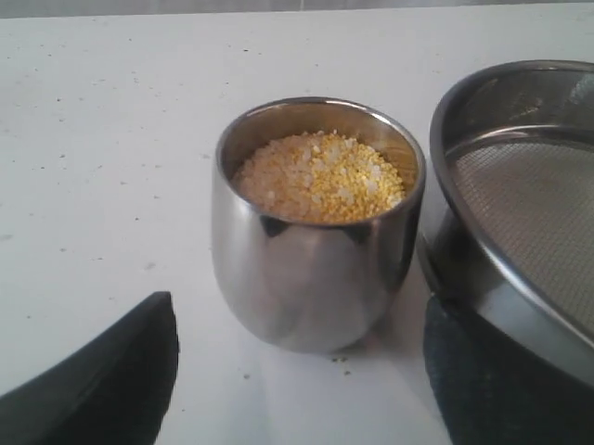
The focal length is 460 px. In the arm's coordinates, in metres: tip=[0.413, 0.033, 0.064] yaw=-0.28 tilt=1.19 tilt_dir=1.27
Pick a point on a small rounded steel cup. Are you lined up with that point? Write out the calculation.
Small rounded steel cup: pixel (311, 269)
Going straight down, the gripper lands at: (288, 425)
Offset right in the image ≈ 0.003 m
Offset up in the image ≈ 0.025 m
Image right, in the arm's axes = (cos(yaw), sin(yaw)) = (cos(-0.28), sin(-0.28)) = (0.961, -0.276)
Image up, in the arm's axes = (-sin(yaw), cos(yaw)) = (0.276, 0.961)
Move = offset right × image right + offset up × image up = 0.003 × (0.961, -0.276) + 0.025 × (0.276, 0.961) = (0.010, 0.023) m
Goal = tip + move = (0.413, 0.033) + (0.010, 0.023) = (0.423, 0.056) m
Length of the move = √(0.010² + 0.023²) = 0.025 m
Lined up (within 0.02 m)? 0.025 ≥ 0.02, so no
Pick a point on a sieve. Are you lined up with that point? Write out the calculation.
Sieve: pixel (520, 204)
Going straight down, the gripper lands at: (288, 425)
Offset right in the image ≈ 0.112 m
Offset up in the image ≈ 0.101 m
Image right, in the arm's axes = (cos(yaw), sin(yaw)) = (cos(-0.28), sin(-0.28)) = (0.961, -0.276)
Image up, in the arm's axes = (-sin(yaw), cos(yaw)) = (0.276, 0.961)
Move = offset right × image right + offset up × image up = 0.112 × (0.961, -0.276) + 0.101 × (0.276, 0.961) = (0.136, 0.066) m
Goal = tip + move = (0.413, 0.033) + (0.136, 0.066) = (0.549, 0.099) m
Length of the move = √(0.136² + 0.066²) = 0.151 m
Lined up (within 0.02 m)? 0.151 ≥ 0.02, so no
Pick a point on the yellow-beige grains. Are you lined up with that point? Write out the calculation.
Yellow-beige grains: pixel (320, 176)
Going straight down, the gripper lands at: (288, 425)
Offset right in the image ≈ 0.008 m
Offset up in the image ≈ 0.068 m
Image right, in the arm's axes = (cos(yaw), sin(yaw)) = (cos(-0.28), sin(-0.28)) = (0.961, -0.276)
Image up, in the arm's axes = (-sin(yaw), cos(yaw)) = (0.276, 0.961)
Move = offset right × image right + offset up × image up = 0.008 × (0.961, -0.276) + 0.068 × (0.276, 0.961) = (0.026, 0.063) m
Goal = tip + move = (0.413, 0.033) + (0.026, 0.063) = (0.439, 0.096) m
Length of the move = √(0.026² + 0.063²) = 0.068 m
Lined up (within 0.02 m)? 0.068 ≥ 0.02, so no
